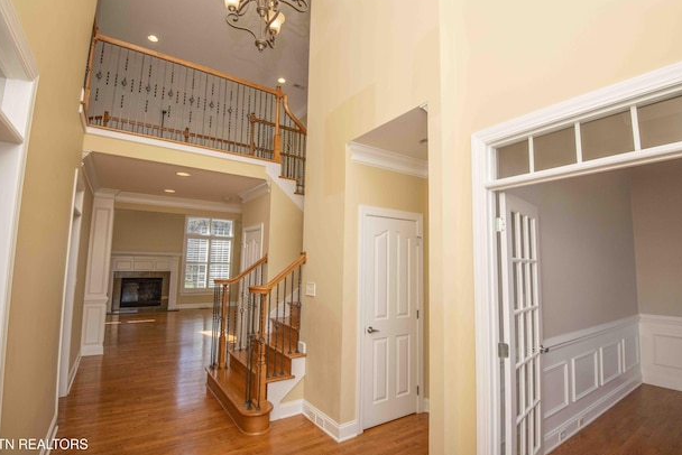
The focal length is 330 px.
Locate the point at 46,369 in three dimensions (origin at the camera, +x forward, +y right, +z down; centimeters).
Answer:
(252, -221, 106)

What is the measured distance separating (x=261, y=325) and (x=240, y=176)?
7.42ft

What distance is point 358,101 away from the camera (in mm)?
3101

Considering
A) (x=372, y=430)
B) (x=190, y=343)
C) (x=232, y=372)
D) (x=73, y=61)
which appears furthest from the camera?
(x=190, y=343)

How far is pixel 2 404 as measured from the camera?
154 centimetres

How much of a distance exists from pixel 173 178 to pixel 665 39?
5.29 m

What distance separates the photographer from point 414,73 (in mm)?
2519

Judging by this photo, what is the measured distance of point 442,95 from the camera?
226 cm

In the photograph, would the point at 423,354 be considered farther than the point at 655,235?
No

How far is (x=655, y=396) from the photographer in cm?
409

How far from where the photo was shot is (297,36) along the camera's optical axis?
563 cm

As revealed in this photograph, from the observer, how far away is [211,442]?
294cm

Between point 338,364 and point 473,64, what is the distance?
2.71 metres

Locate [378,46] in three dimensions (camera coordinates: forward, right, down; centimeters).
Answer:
(290, 33, -159)

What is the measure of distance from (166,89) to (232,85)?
5.90 feet

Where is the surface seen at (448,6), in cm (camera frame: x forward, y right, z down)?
(236, 77, -159)

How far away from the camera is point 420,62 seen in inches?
97.6

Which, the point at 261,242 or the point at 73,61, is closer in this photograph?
the point at 73,61

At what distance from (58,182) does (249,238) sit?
3226 mm

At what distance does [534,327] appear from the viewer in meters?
2.43

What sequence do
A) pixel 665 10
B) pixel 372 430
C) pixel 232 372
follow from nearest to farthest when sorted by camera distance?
pixel 665 10, pixel 372 430, pixel 232 372

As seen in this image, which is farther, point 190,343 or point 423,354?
point 190,343

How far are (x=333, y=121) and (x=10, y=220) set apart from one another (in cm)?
262
